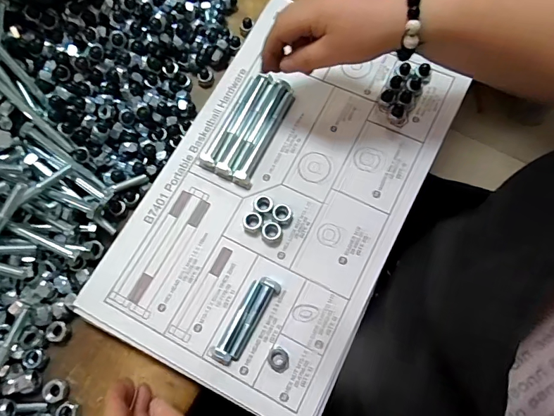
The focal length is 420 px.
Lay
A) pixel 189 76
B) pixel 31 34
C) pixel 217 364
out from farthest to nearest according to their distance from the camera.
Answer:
pixel 189 76, pixel 31 34, pixel 217 364

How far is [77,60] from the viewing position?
15.49 inches

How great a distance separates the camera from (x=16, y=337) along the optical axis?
345 mm

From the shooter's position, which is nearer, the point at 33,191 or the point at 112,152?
the point at 33,191

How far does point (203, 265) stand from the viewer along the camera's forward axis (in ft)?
1.232

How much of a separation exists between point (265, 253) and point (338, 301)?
0.253ft

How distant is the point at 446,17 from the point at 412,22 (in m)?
0.027

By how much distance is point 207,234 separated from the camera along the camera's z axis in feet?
1.265

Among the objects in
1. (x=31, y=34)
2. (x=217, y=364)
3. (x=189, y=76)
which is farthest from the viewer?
(x=189, y=76)

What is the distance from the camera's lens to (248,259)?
377 millimetres

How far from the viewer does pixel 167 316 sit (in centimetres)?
35.8

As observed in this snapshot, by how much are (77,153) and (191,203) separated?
124 mm

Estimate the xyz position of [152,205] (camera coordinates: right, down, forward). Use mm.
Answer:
(-119, -2, 393)

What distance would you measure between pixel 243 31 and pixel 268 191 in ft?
0.647

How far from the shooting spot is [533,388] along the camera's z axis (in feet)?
0.566

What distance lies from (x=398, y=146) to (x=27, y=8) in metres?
0.377

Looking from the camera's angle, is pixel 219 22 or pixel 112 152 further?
pixel 219 22

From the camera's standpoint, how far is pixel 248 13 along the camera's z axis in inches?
19.57

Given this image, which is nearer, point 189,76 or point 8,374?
point 8,374

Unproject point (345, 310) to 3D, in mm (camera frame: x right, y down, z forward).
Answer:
(58, 88, 362)

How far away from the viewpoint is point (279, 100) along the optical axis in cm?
42.5

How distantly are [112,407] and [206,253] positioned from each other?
0.145m

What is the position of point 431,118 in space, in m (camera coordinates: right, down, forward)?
(0.149, -0.086, 0.420)
